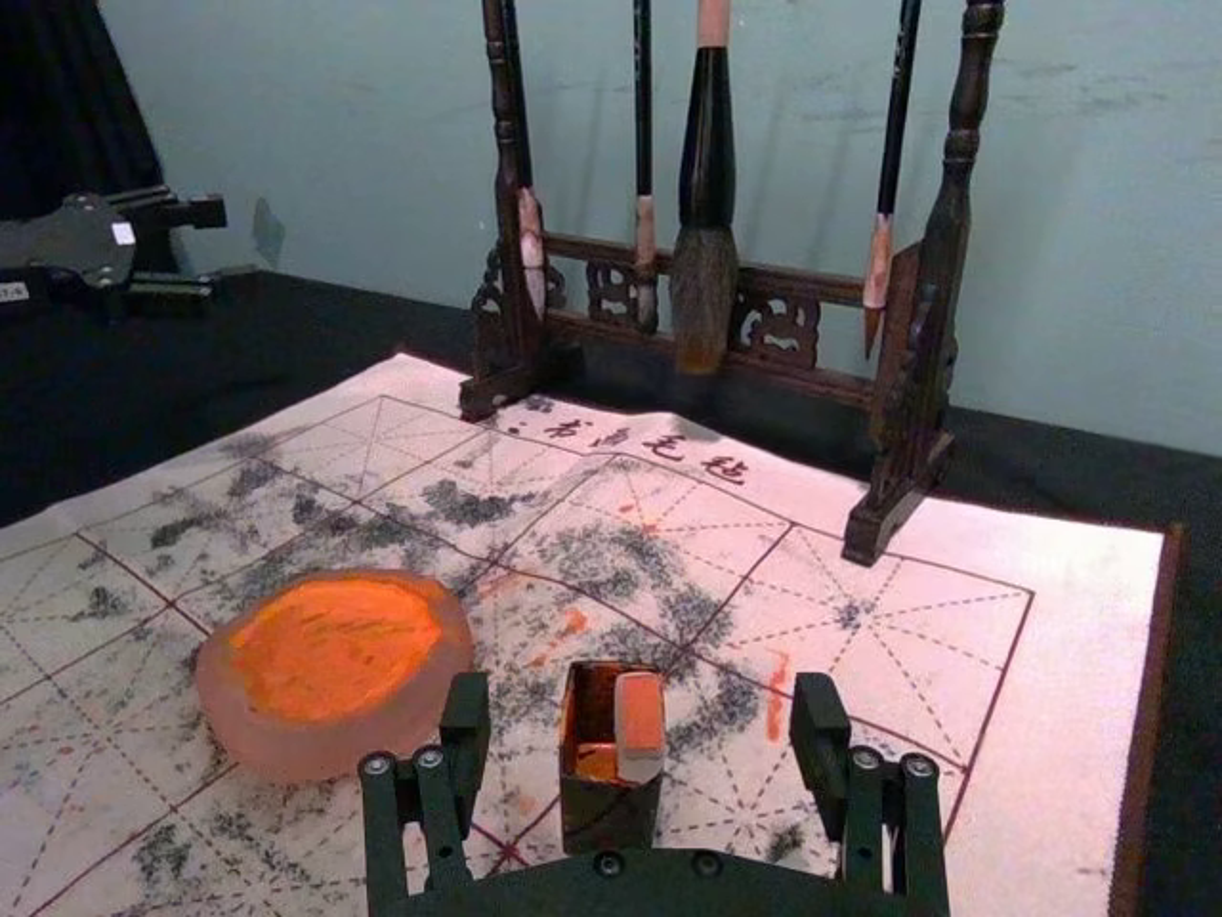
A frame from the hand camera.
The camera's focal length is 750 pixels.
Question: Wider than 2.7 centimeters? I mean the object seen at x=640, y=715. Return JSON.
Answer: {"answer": false}

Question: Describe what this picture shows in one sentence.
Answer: A robot gripper is held over a stained calligraphy practice mat with a round dish of orange pigment and a small box on it, while brushes hang from a dark wooden rack behind.

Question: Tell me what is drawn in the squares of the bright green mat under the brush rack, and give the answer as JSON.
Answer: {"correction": "The mat is not bright green; it is white or pale pinkish.", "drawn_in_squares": "dashed guide lines"}

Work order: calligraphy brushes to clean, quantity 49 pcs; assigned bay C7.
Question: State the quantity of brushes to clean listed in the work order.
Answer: 49 pcs

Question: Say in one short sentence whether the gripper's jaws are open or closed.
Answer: The gripper's jaws are open.

